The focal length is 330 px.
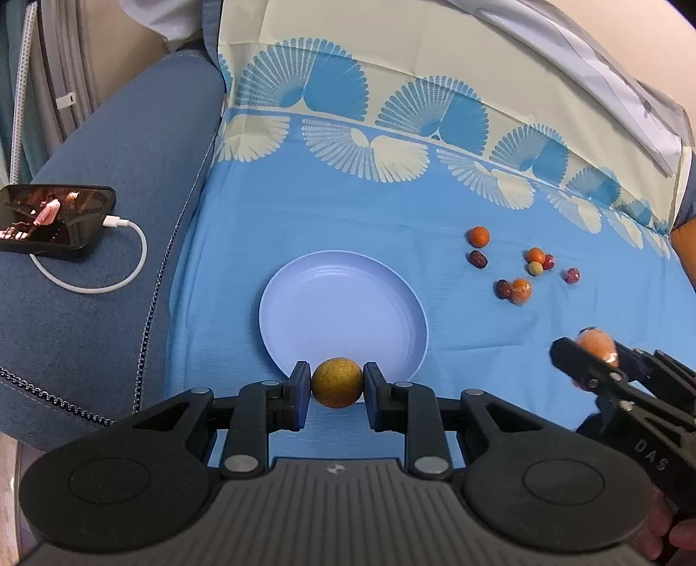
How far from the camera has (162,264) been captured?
0.33 m

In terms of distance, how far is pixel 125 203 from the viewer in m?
0.26

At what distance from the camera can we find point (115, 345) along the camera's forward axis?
0.739ft

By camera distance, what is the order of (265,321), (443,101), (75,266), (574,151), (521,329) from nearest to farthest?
(75,266) < (265,321) < (521,329) < (443,101) < (574,151)

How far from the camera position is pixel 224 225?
43.5cm

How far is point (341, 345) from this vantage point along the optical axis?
14.49 inches

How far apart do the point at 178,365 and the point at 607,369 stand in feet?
1.18

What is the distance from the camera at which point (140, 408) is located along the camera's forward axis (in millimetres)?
234

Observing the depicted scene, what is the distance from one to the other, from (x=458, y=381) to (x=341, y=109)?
0.55m

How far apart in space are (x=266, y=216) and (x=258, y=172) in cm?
11.3

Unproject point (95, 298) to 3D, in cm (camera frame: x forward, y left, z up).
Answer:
(20.6, 19.4, -0.6)

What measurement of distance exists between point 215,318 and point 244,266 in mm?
84

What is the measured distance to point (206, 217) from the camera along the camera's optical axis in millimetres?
427

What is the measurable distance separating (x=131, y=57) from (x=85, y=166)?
673 mm

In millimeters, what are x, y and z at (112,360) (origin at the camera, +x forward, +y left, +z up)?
(218, 189, -58)

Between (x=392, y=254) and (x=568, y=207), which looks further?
(x=568, y=207)

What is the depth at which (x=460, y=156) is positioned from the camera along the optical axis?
668 mm

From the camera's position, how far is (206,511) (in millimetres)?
44

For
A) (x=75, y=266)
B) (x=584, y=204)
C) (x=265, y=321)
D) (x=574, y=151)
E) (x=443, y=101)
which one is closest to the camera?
(x=75, y=266)

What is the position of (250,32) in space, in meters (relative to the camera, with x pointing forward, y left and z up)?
(0.447, 0.165, 0.484)

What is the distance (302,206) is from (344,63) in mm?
316

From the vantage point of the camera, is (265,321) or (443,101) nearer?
(265,321)

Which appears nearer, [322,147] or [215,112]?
[215,112]
